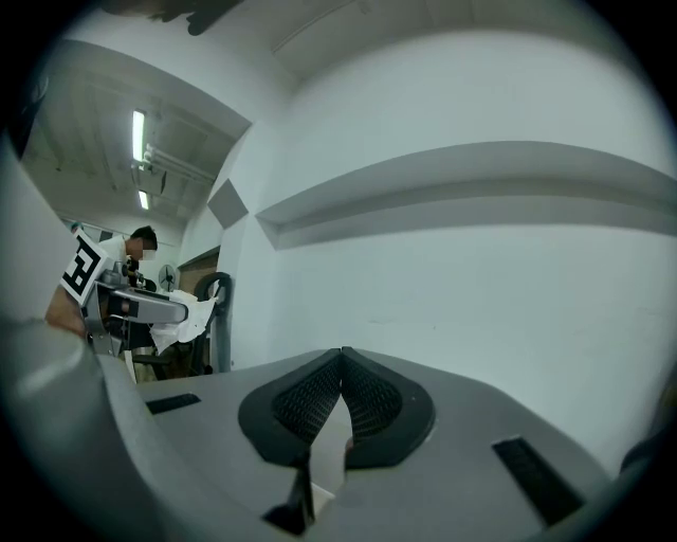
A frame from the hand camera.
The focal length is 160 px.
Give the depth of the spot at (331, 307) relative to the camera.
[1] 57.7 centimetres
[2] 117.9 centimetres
1
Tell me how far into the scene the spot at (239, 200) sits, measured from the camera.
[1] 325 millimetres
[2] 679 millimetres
2
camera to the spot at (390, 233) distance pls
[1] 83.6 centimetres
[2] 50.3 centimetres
2
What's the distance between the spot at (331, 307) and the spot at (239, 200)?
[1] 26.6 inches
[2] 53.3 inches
1
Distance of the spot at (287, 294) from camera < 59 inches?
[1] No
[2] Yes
2
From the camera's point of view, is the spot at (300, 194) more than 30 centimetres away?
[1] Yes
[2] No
1
